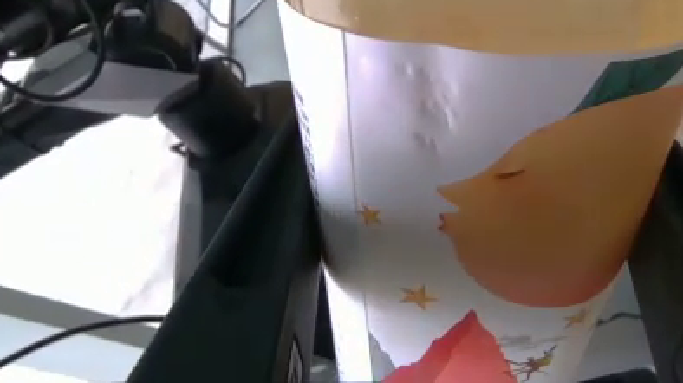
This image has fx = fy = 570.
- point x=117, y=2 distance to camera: 47cm
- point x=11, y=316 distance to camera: 148cm
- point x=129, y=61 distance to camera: 48cm
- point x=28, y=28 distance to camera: 46cm
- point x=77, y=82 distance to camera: 48cm
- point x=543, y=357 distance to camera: 11cm
